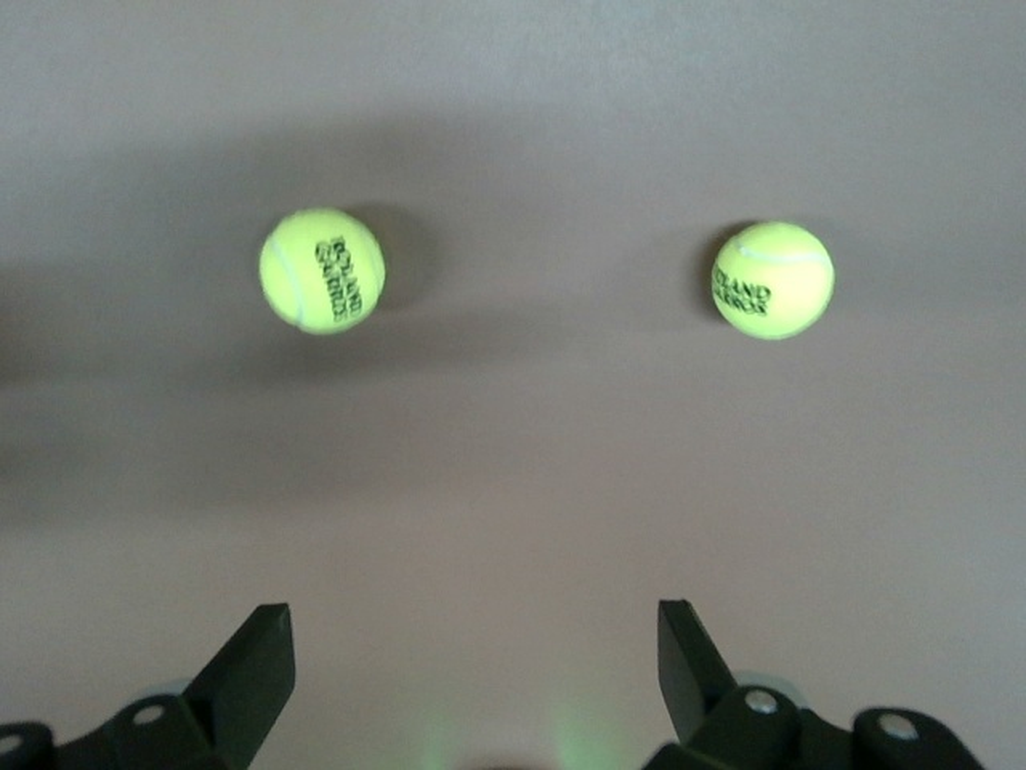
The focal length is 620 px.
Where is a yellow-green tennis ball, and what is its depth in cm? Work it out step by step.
Location: (323, 263)
Edges: (260, 271), (385, 271)
Span in pixels = 385 - 260 = 125 px
Physical span ≈ 6.8 cm
Distance = focal length · physical span / span in pixels = 620 · 6.8 / 125 = 33.7 cm
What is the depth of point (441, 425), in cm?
43.8
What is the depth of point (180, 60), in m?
0.333
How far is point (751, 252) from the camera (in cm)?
35.0
